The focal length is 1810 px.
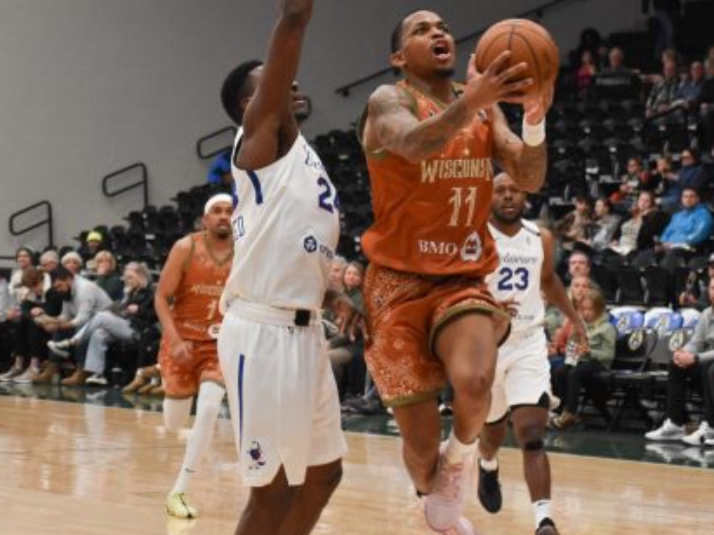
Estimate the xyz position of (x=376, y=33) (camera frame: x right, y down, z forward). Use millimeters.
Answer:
(288, -3525, 27220)

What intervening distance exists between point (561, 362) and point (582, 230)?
3.21 metres

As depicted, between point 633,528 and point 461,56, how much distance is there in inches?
766

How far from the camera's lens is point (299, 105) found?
5.82 meters

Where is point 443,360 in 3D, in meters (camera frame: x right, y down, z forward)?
(0.29, 0.31, 6.09)

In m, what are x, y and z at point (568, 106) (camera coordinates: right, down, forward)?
(2.63, -1.99, 22.33)

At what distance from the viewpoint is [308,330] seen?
18.4ft

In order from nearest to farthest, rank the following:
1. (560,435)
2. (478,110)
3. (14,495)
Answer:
(478,110), (14,495), (560,435)

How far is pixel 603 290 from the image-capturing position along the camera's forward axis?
1599 cm

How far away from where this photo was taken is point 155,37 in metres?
26.1

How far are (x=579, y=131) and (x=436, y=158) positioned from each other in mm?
15623

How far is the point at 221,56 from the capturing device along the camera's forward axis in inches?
1041

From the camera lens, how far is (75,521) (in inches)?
358

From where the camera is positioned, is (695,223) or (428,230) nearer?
(428,230)

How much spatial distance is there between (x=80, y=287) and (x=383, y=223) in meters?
13.6

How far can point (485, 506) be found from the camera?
8519 mm

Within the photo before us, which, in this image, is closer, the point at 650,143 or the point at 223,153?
the point at 650,143

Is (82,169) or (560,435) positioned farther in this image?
(82,169)

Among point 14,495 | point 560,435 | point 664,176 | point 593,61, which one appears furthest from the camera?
point 593,61

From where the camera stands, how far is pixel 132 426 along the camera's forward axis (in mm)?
14785

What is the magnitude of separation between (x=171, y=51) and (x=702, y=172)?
34.0 ft

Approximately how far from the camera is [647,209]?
17.2 metres

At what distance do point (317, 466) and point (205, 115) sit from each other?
20964 millimetres
